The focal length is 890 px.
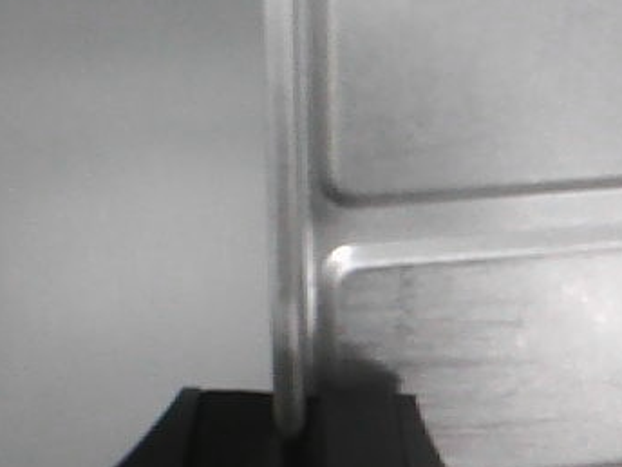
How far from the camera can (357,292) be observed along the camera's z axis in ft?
0.39

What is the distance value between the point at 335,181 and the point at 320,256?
10mm

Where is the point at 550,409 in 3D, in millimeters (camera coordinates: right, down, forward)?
(34, 25, 129)

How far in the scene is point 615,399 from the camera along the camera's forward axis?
0.428 feet

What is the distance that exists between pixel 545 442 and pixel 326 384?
0.112ft

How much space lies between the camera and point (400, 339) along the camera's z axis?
12.2 centimetres

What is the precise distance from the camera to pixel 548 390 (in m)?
0.13

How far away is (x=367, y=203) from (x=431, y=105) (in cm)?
1.5

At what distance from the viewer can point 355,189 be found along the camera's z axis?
0.380 ft

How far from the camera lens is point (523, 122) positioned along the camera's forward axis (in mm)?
117

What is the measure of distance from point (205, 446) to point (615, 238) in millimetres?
63

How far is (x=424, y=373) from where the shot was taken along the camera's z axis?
0.408 ft

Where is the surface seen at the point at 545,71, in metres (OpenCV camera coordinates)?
(0.030, -0.020, 0.115)

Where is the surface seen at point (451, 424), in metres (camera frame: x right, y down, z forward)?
(0.020, 0.027, 0.128)

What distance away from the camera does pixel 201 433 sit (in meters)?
0.10

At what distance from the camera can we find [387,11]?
4.66 inches

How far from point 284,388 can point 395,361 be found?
1.9cm

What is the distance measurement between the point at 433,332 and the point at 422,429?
0.02 m
